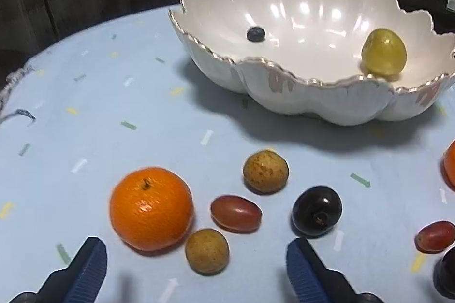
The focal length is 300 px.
Q1. open gripper how much for the big orange, in cm?
A1. about 4.5 cm

Q2. Measure the width of the red grape tomato from the image. In cm, please.
A2. about 2.0 cm

Q3. What would you say the width of the small brown fruit is, in cm?
A3. about 2.2 cm

Q4. Where along the depth axis is the small brown fruit, counting from the camera, in cm?
A4. about 13.9 cm

